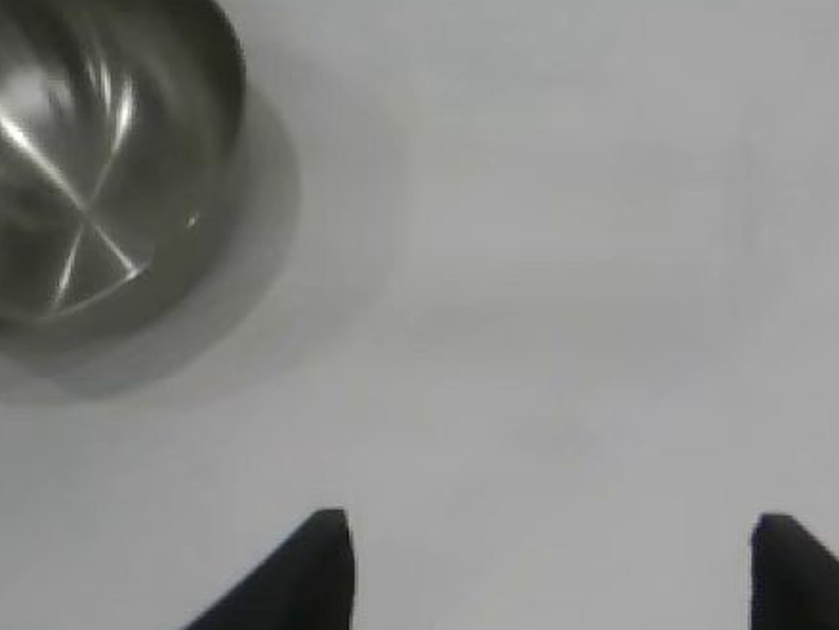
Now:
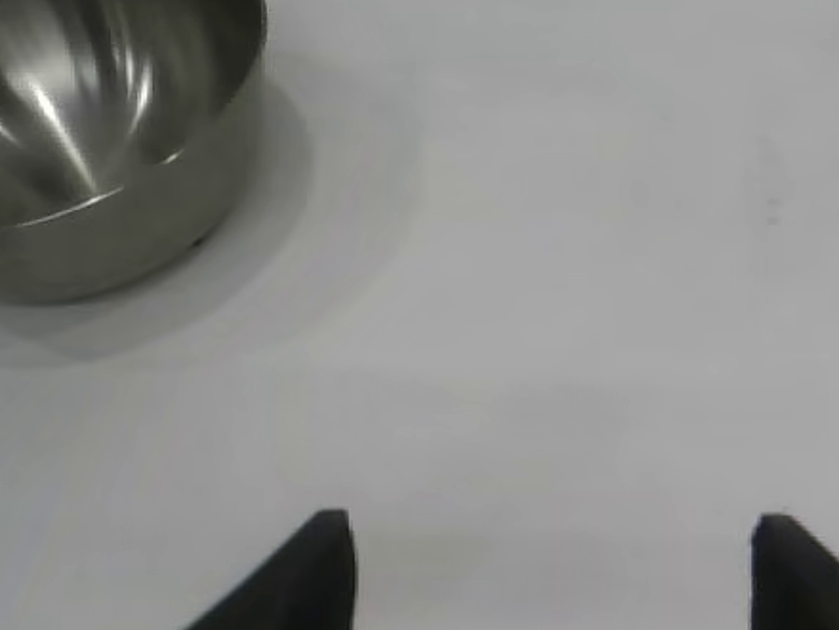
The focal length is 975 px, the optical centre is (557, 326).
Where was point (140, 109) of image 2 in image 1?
[122, 125]
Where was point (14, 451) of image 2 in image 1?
[55, 500]
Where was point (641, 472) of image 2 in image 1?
[615, 512]
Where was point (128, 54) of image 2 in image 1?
[103, 69]
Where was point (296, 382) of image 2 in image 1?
[302, 426]
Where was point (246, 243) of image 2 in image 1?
[242, 274]
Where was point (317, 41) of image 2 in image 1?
[288, 29]
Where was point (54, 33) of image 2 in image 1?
[25, 53]
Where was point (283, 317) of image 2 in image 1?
[284, 357]
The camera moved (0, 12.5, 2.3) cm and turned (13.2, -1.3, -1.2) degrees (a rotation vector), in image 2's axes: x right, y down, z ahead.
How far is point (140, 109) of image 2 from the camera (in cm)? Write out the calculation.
Match in image 1: (122, 125)
Lens distortion: small
With the camera's turn undone = (122, 125) rotated by (-13.2, 1.3, 1.2) degrees = (159, 345)
Parallax in y = 345 - 109 = 236 px
Pixels from centre = 345 - 326 = 19 px
Depth = (focal length × move down - pixels from centre × move ahead) / parallax = (975 × 12.5 - 19 × 2.3) / 236 = (12187.5 - 43.7) / 236 = 12143.8 / 236 = 51.5 cm
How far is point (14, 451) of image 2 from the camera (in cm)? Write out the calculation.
Match in image 1: (55, 500)
Lens distortion: small
With the camera's turn undone = (55, 500) rotated by (-13.2, 1.3, 1.2) degrees = (43, 731)
Parallax in y = 731 - 451 = 280 px
Pixels from centre = 731 - 326 = 405 px
Depth = (focal length × move down - pixels from centre × move ahead) / parallax = (975 × 12.5 - 405 × 2.3) / 280 = (12187.5 - 931.5) / 280 = 11256 / 280 = 40.2 cm
